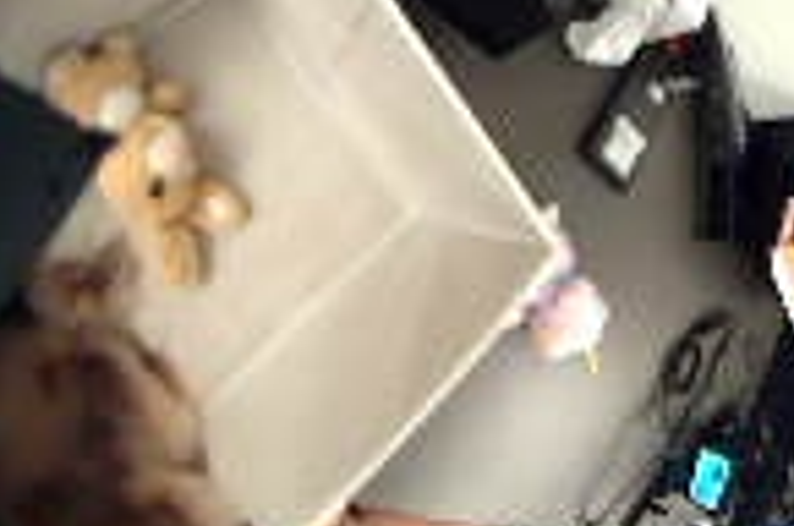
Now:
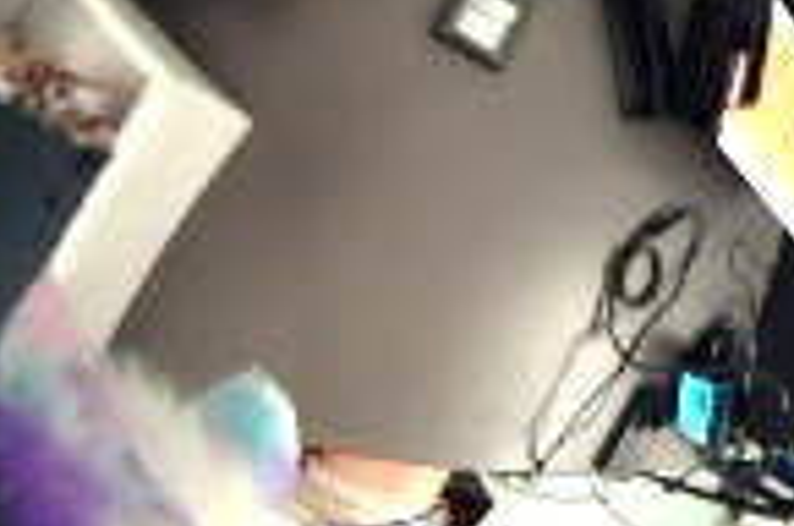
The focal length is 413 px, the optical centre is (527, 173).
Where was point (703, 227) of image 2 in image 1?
[732, 329]
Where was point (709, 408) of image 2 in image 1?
[723, 479]
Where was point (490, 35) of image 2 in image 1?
[625, 162]
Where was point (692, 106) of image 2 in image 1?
[752, 235]
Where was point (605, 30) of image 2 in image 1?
[690, 158]
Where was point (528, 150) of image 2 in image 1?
[625, 257]
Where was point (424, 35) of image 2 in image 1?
[571, 151]
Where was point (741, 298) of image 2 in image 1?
[749, 388]
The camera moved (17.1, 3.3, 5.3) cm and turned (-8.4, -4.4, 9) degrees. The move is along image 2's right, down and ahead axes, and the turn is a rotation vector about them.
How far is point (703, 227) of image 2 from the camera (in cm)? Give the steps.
In image 1: (732, 329)
Lens distortion: too large to triangulate
Estimated depth ≈ 59.2 cm
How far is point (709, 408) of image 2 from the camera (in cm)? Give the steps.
In image 1: (723, 479)
Lens distortion: too large to triangulate
Estimated depth ≈ 50.6 cm
